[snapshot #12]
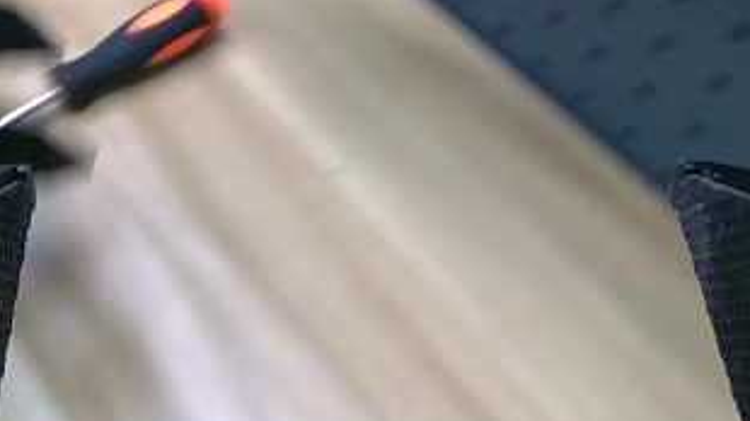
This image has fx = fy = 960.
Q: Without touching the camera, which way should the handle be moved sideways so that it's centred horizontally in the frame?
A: right
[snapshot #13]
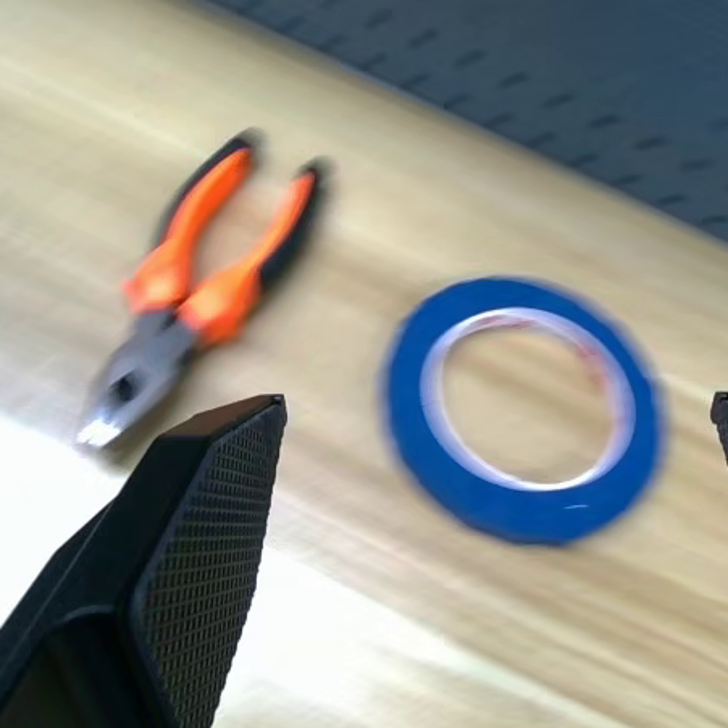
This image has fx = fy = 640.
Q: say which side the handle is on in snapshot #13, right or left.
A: left
